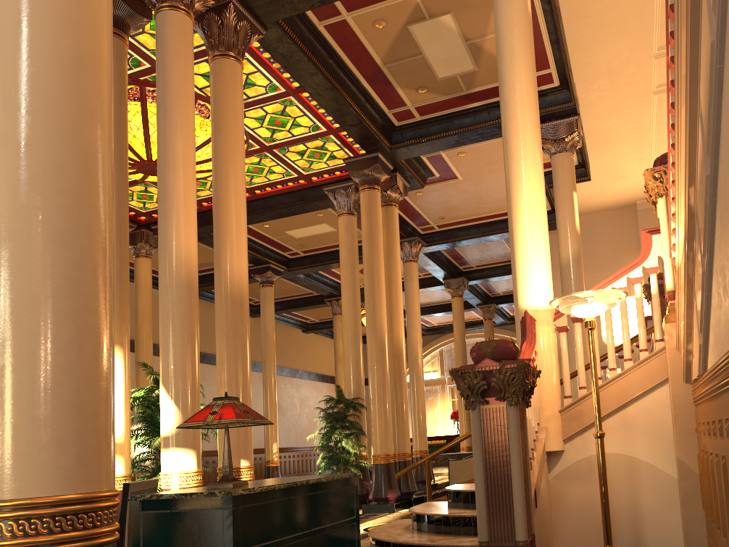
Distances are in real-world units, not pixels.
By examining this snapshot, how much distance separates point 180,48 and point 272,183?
19.6 ft

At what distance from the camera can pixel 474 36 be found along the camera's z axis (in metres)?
8.69

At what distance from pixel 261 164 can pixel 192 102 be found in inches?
207

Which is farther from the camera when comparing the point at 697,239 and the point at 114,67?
the point at 114,67

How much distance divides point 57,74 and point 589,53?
8701 millimetres

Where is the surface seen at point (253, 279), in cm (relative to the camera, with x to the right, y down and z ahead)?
(-302, 20, 1789)

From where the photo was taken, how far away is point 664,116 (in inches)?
432

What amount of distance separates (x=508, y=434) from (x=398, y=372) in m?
7.40

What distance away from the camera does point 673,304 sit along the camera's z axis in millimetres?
4946

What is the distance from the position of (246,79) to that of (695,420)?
7.42 m

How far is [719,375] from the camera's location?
3.06m

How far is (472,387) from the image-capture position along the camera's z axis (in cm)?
360

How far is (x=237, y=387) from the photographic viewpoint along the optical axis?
256 inches

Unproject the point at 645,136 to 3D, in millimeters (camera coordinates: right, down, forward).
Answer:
(5066, -2470, 11654)

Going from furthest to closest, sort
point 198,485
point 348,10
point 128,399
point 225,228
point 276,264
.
point 276,264
point 348,10
point 225,228
point 128,399
point 198,485

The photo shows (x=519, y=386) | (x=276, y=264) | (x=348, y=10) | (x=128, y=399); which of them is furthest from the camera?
(x=276, y=264)

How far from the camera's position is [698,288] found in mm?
3613

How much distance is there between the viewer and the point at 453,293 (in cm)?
1873

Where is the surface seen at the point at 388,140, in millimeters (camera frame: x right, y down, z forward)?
(372, -2124, 10778)

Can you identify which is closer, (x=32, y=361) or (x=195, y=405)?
(x=32, y=361)

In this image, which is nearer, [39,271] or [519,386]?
[39,271]

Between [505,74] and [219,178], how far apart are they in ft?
10.2

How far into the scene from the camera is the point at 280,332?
24085 millimetres
